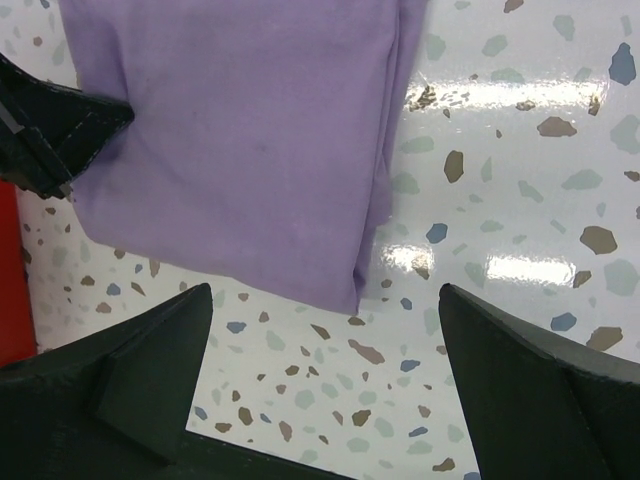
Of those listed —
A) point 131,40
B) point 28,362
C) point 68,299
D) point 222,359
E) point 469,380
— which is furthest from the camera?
point 68,299

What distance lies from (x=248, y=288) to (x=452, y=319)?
0.731 ft

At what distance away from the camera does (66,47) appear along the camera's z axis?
0.33 meters

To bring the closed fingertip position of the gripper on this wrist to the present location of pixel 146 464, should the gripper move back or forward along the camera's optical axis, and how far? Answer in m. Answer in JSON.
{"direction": "back", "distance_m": 0.054}

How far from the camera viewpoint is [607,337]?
250 millimetres

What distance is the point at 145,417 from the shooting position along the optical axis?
0.10m

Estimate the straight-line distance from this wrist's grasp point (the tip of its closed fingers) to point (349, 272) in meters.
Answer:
0.12

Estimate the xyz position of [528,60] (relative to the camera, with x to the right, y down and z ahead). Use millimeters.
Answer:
(118, -109, 229)

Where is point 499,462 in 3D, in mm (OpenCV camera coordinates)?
(43, 54, 97)

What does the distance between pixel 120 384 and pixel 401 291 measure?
22.5cm

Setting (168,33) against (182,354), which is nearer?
(182,354)

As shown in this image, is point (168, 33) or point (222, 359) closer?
point (168, 33)

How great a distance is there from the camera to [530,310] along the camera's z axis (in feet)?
0.86

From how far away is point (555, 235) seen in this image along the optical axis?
0.807 ft

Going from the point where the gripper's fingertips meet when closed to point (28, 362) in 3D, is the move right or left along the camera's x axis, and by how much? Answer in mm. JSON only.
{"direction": "left", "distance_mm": 56}

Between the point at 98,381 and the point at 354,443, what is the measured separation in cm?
29.7

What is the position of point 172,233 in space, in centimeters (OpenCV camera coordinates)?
(-12.5, -1.0, 31.4)

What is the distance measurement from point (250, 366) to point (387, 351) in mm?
124

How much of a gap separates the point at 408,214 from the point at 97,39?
27.6cm

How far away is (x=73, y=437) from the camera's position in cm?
6.8

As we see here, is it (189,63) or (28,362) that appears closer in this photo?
(28,362)

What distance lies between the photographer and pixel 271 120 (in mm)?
271

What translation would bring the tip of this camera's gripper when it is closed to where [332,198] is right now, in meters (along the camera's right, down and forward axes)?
(0.004, -0.050, 0.115)

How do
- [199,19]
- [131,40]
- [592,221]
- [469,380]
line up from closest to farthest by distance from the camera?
[469,380] → [592,221] → [199,19] → [131,40]

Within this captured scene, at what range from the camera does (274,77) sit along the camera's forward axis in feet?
0.87

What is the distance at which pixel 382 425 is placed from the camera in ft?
1.04

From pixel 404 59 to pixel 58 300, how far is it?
15.89 inches
